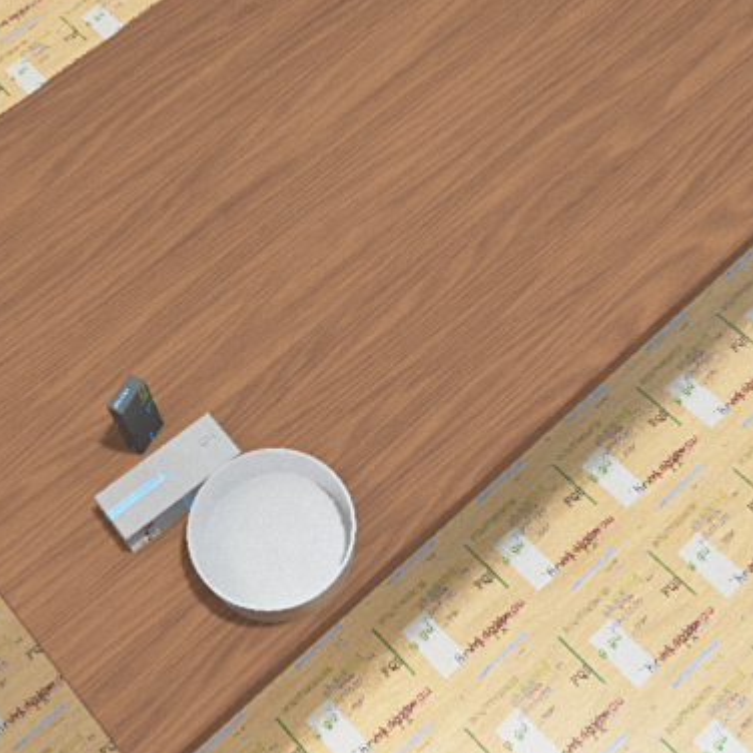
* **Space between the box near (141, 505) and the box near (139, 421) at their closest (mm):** 16
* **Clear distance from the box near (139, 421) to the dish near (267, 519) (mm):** 66
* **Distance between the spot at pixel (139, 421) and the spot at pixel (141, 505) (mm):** 59
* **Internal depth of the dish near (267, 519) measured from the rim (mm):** 32
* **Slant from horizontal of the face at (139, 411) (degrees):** 90
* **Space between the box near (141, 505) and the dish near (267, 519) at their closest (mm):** 6
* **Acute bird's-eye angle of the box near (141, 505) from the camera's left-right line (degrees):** 40
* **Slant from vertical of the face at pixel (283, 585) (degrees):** 90
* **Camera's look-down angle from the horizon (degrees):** 63
